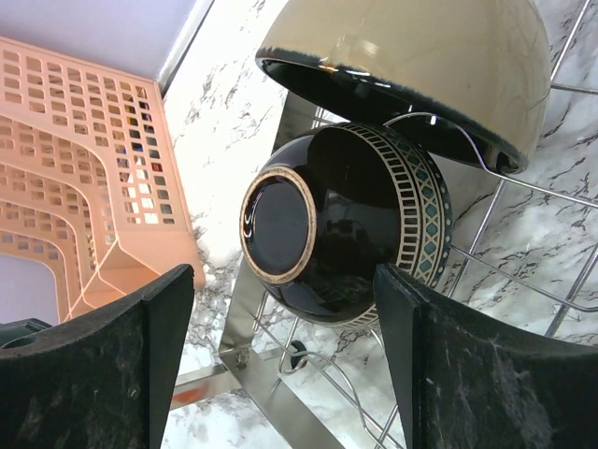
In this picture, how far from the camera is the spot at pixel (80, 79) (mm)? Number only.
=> 458
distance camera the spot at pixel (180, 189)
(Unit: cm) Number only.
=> 46.9
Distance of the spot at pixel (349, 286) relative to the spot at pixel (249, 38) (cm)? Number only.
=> 31.7
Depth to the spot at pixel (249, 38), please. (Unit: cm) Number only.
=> 37.0
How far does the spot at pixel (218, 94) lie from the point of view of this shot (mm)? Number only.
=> 413
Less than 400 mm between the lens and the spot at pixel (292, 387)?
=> Yes
